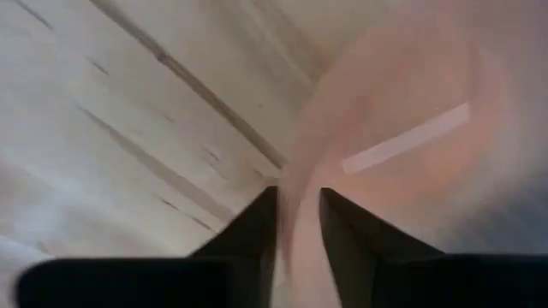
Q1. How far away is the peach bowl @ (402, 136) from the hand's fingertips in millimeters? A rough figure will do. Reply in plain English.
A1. The gap from the gripper tips to the peach bowl @ (402, 136) is around 83 mm.

